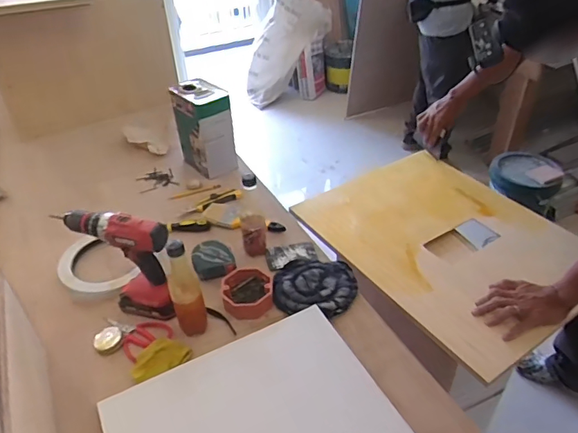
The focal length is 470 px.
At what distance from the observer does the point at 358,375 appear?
768 mm

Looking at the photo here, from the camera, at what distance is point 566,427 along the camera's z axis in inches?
57.16

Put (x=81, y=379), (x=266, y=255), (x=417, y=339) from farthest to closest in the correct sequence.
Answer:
(x=266, y=255), (x=417, y=339), (x=81, y=379)

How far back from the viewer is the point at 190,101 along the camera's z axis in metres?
1.197

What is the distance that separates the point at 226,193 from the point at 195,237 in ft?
0.571

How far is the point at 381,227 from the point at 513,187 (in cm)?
113.8

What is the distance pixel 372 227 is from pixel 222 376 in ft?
1.844

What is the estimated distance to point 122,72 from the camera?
5.589ft

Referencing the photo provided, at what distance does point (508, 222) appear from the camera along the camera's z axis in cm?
114.5

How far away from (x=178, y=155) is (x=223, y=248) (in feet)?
1.598

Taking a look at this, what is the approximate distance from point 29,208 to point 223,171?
0.513 m

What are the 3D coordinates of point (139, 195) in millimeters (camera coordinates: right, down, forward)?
(-397, -56, 1251)

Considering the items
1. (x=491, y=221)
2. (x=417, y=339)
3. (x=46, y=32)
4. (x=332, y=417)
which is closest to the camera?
(x=332, y=417)

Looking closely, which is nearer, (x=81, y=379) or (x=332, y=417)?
(x=332, y=417)

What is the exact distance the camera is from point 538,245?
1.035 m

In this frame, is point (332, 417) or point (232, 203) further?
point (232, 203)

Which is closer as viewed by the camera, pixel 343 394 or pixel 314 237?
pixel 343 394

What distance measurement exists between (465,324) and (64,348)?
0.773 m

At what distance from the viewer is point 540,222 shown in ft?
3.604

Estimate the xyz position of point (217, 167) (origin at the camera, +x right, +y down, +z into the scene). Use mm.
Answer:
(-200, -139, 1317)

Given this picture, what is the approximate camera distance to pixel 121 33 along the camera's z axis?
5.289 feet

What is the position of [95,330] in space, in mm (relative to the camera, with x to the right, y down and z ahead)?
(-370, 218, 903)
